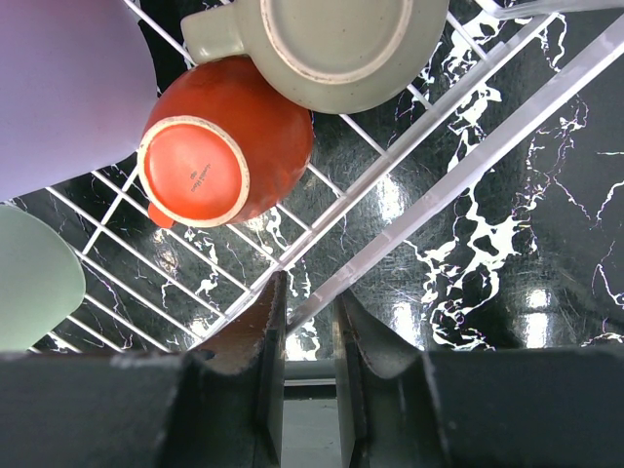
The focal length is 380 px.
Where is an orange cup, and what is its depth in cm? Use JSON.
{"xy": [224, 151], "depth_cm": 11.6}
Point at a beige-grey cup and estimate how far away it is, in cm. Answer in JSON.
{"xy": [338, 58], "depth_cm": 9.4}
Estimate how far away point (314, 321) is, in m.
0.28
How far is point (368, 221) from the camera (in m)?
0.24
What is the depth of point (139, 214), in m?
0.25
